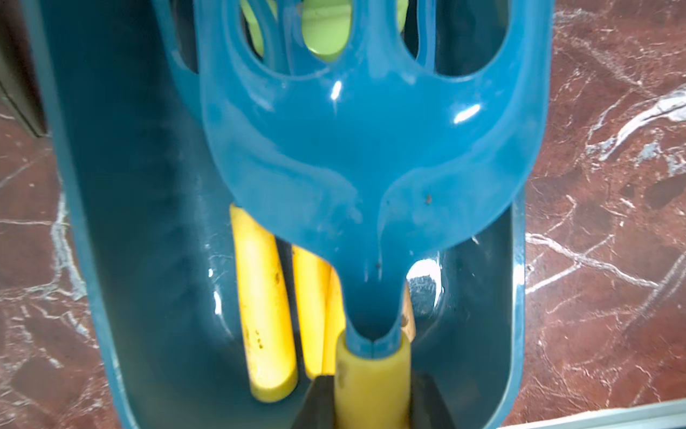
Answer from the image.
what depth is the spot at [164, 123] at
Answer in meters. The camera is 0.183 meters from the spot at [164, 123].
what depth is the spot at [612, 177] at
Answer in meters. The camera is 0.195 meters from the spot at [612, 177].
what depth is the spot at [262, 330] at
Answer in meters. The camera is 0.186 meters from the spot at [262, 330].
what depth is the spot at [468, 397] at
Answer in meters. The camera is 0.172 meters from the spot at [468, 397].
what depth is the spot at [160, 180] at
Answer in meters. The camera is 0.182 meters from the spot at [160, 180].
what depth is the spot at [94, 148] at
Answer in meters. The camera is 0.142 meters from the spot at [94, 148].
